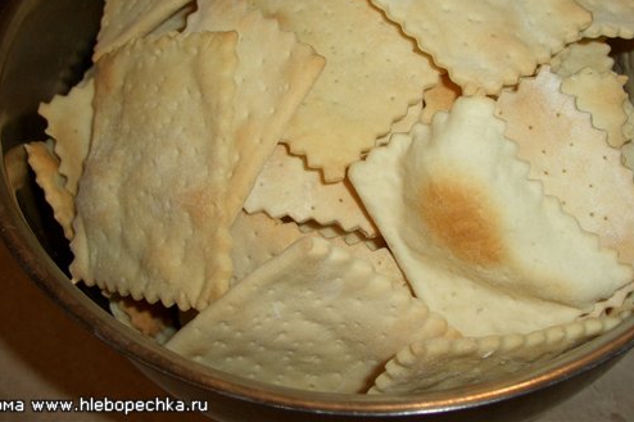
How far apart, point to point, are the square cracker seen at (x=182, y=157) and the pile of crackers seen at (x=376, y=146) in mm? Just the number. 54
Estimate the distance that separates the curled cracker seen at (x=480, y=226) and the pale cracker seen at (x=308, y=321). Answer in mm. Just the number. 50
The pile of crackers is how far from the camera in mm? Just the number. 385
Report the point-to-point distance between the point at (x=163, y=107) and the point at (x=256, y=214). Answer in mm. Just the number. 40
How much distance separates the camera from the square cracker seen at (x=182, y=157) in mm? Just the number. 374
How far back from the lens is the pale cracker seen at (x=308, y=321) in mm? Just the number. 351
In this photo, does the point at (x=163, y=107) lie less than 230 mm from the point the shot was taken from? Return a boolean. False
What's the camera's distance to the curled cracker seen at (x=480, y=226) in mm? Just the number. 353
